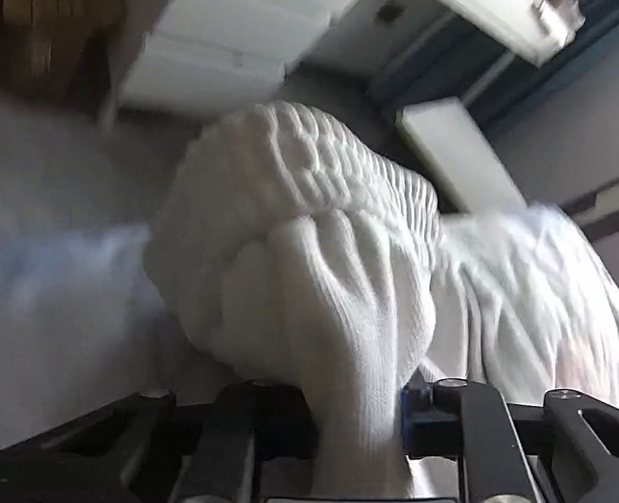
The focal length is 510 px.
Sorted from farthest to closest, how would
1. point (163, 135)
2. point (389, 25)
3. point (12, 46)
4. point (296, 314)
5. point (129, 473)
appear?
point (389, 25) → point (163, 135) → point (12, 46) → point (296, 314) → point (129, 473)

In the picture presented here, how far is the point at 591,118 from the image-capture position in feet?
4.860

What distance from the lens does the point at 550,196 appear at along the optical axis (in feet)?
5.316

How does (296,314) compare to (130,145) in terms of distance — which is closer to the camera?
(296,314)

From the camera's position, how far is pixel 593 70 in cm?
143.4

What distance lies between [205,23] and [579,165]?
50.88 inches

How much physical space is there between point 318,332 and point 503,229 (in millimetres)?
411

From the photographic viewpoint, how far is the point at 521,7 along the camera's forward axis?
1149mm

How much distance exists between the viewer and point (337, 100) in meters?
1.697

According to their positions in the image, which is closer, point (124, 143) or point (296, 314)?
point (296, 314)

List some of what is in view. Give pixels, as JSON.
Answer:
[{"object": "garment", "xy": [313, 239]}]

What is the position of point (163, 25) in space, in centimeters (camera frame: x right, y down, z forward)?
(-27.3, -40.5, 84.3)

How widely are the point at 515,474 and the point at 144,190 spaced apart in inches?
41.83

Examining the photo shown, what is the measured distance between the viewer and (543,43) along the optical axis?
4.335ft

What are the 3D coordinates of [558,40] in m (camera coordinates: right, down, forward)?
(0.739, -0.639, 1.325)

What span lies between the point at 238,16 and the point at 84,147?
1.370 feet

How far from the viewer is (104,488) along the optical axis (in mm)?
65

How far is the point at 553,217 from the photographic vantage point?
54.5 cm
